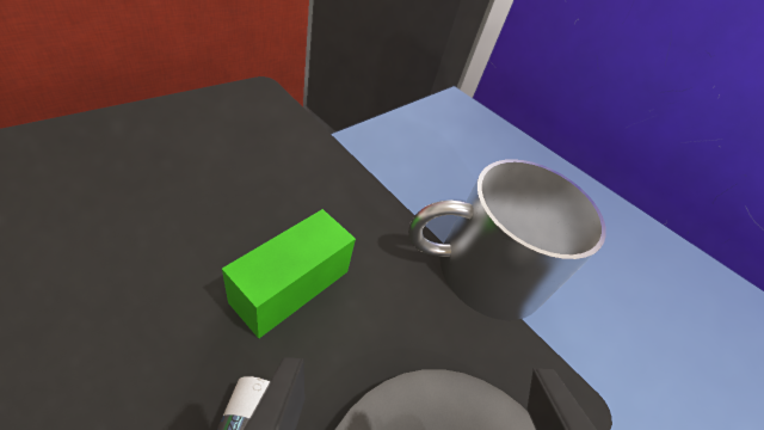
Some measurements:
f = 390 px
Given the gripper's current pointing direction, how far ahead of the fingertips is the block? 0.108 m
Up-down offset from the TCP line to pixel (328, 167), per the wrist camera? Up 0.030 m
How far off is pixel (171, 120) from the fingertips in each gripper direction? Left 0.214 m, up 0.073 m, forward 0.258 m
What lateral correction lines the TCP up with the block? Left 0.070 m
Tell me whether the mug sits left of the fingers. No
